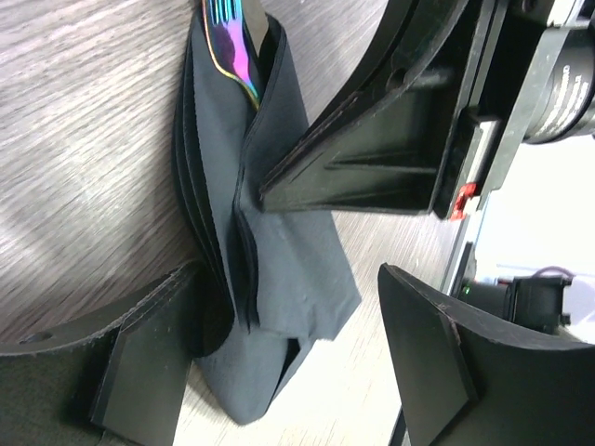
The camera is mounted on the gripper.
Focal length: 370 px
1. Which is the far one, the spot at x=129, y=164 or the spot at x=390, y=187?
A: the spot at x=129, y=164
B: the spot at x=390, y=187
B
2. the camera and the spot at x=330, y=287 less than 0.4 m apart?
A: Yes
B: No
A
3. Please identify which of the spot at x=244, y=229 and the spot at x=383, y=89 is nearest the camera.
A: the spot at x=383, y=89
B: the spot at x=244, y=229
A
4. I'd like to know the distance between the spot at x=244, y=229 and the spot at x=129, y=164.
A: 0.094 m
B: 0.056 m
B
